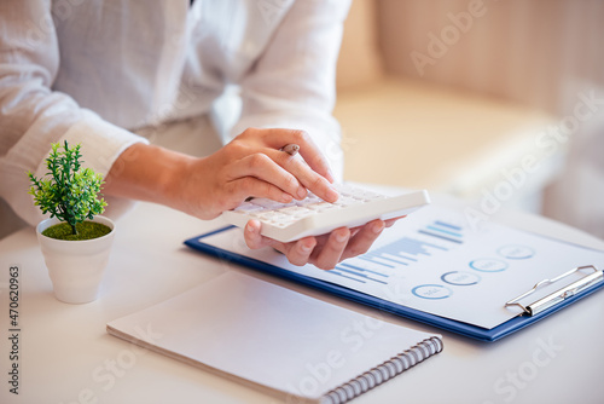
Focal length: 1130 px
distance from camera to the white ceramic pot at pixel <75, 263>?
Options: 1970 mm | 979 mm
979 mm

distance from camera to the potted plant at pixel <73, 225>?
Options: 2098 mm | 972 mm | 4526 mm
972 mm

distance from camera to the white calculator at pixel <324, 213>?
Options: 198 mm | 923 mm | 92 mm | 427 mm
923 mm

